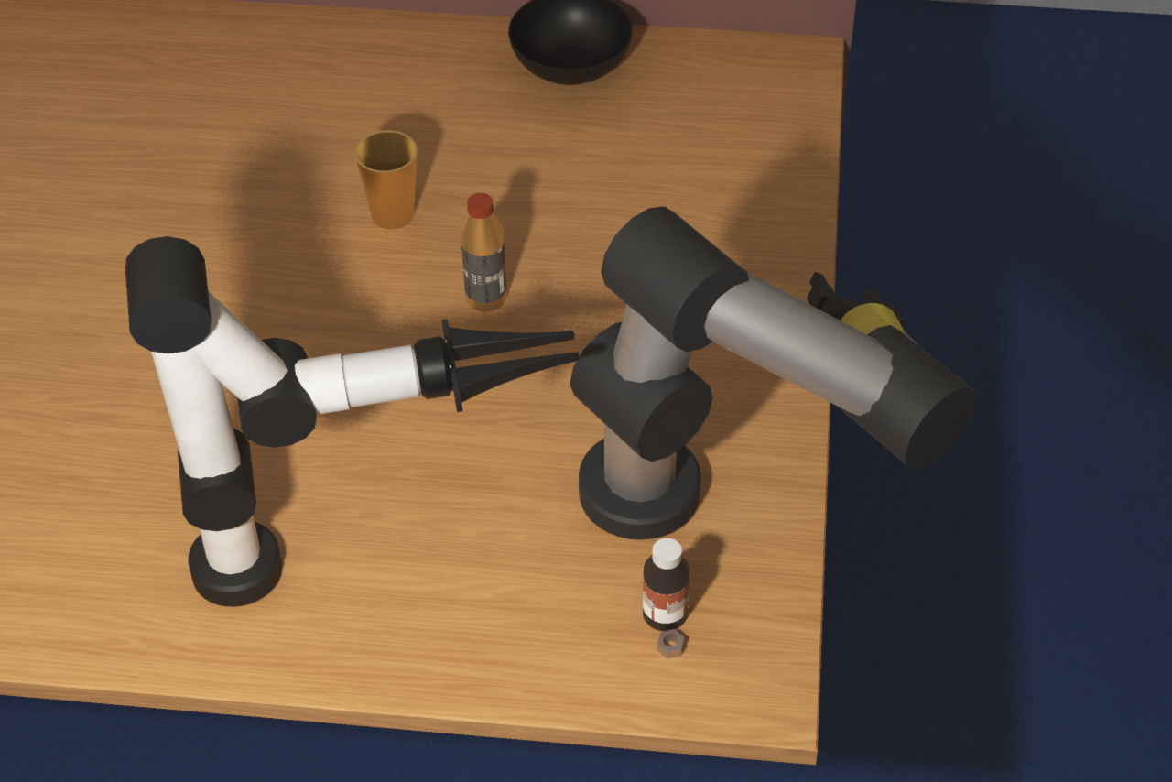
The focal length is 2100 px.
Report the depth value at the bowl located at column 570, row 38. [metres] 2.86
how much behind the bottle located at column 666, row 586 is the cup located at column 388, row 177
[metres] 0.38
Depth of the nut located at column 672, row 637 from the viewer? [metres] 2.21
How much distance separates the camera from the point at column 71, row 636? [metres] 2.22
Checking: how far is the point at column 220, row 391 from my camera right now? [metres] 2.05
Compute the depth of the point at column 126, row 313 in camera coordinates. [metres] 2.54
Tell me the distance from the viewpoint to the point at column 785, row 554. [metres] 2.29
the point at column 268, row 346 or the point at column 485, row 262 nearer to camera point at column 268, row 346
